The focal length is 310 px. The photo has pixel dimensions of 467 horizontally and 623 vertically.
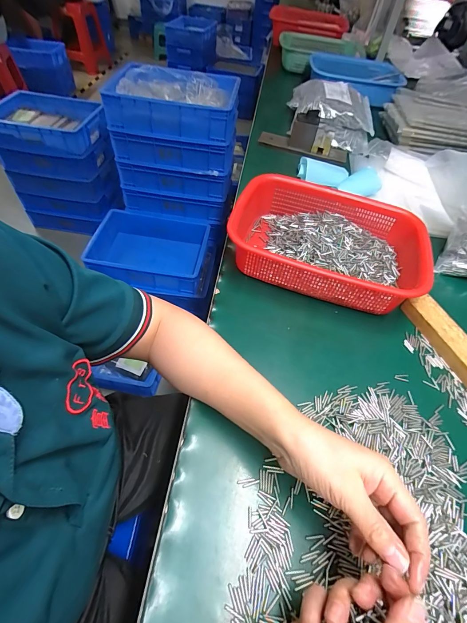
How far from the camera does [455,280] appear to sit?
0.539 metres

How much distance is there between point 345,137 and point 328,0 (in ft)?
5.862

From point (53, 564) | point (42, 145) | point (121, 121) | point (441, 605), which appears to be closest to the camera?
point (53, 564)

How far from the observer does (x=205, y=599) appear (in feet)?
0.840

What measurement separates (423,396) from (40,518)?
410 millimetres

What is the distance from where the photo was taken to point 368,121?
77.7cm

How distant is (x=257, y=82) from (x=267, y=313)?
2421 millimetres

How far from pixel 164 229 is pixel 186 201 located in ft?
0.529

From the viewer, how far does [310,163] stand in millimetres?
657

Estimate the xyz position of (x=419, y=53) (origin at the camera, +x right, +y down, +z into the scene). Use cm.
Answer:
(78.4, -108.4, 131.2)

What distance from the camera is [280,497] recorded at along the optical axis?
305 millimetres

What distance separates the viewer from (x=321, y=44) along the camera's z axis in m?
1.135

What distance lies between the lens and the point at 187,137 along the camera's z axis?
3.289ft

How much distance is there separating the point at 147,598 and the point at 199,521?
65 millimetres

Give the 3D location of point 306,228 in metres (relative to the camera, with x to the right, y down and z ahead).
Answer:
(0.121, -0.138, 0.519)

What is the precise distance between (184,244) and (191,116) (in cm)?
47.4

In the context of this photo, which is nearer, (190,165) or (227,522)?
(227,522)

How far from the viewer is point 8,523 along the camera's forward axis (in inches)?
7.82

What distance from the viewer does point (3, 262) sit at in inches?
8.58

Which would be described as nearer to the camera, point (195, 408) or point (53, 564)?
point (53, 564)

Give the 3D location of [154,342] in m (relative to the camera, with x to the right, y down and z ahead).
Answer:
(-0.089, 0.035, 0.352)

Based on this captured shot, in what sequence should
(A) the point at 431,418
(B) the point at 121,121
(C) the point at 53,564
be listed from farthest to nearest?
(B) the point at 121,121
(A) the point at 431,418
(C) the point at 53,564
